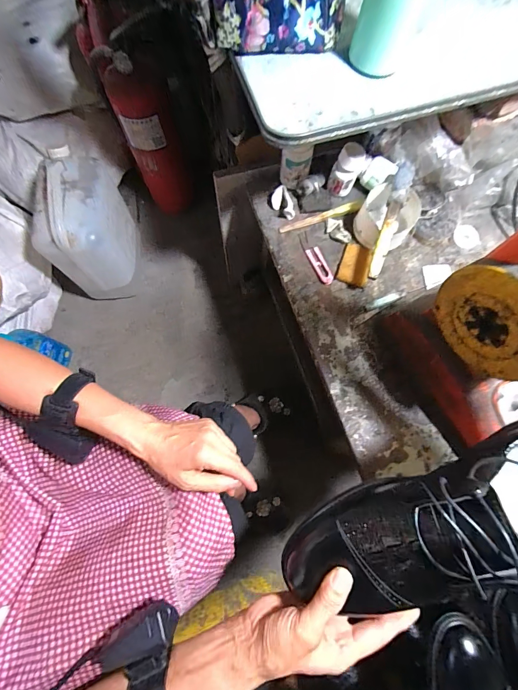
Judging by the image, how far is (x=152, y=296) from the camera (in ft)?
3.09

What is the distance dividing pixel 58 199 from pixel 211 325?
44.7 cm

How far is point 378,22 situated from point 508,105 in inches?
8.78

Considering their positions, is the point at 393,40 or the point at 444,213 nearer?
the point at 393,40

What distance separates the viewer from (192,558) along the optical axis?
34.8 cm

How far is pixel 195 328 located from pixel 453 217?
65.3 centimetres

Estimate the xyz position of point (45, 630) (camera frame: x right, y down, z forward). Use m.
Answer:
(-0.222, 0.297, 0.336)

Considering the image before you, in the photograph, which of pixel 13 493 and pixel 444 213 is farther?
pixel 444 213

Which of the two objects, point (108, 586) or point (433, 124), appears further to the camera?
point (433, 124)

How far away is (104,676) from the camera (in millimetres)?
317

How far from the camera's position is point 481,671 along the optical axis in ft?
1.33

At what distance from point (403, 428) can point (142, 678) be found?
1.343 feet

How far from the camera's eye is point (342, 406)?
484 mm

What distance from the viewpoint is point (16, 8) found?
2.314 ft

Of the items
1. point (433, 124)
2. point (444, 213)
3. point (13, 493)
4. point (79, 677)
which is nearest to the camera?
point (79, 677)

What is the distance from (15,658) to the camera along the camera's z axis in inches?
12.80

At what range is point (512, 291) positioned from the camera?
0.994ft

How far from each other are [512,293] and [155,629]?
1.490ft

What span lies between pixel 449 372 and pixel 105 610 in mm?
487

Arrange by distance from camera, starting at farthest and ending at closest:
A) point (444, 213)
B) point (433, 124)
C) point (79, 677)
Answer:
point (444, 213) → point (433, 124) → point (79, 677)

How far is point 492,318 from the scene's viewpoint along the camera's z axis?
335 mm

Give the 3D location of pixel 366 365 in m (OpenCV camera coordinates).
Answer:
(0.167, 0.033, 0.502)

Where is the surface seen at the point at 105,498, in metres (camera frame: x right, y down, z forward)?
(-0.186, 0.186, 0.391)
